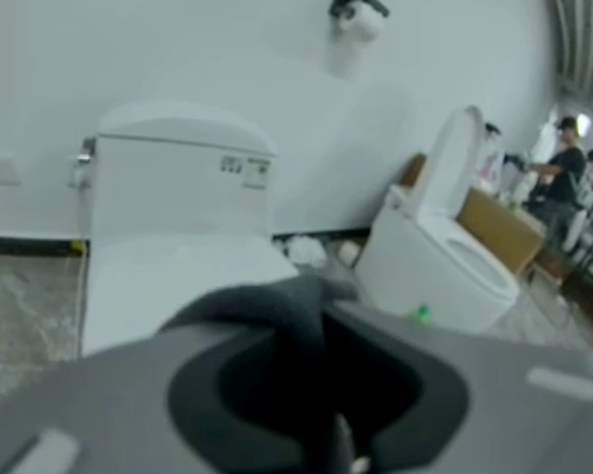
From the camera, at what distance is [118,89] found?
46.8 centimetres

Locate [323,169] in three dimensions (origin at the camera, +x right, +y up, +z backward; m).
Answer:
(0.117, 0.287, -0.999)

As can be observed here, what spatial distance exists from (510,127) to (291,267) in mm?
2864

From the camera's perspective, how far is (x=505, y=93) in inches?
53.94

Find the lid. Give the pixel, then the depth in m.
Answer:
[151,286], 0.354 m

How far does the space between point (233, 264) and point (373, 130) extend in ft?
2.865

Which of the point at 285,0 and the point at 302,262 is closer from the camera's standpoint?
the point at 285,0

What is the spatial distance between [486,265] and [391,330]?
3.667 ft

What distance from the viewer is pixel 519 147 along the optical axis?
2441 mm

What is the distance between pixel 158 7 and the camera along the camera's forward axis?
37.1cm

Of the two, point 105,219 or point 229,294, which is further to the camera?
point 105,219

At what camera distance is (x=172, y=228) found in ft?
1.565

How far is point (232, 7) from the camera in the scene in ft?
1.444

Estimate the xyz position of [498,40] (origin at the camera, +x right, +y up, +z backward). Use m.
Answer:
(1.328, 1.193, -0.931)

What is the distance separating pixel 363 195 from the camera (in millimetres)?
1265

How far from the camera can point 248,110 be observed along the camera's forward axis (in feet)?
2.211

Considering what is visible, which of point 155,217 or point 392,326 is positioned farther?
point 155,217

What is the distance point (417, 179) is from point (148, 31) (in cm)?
137.3

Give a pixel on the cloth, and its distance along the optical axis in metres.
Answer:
(275, 310), 0.093 metres
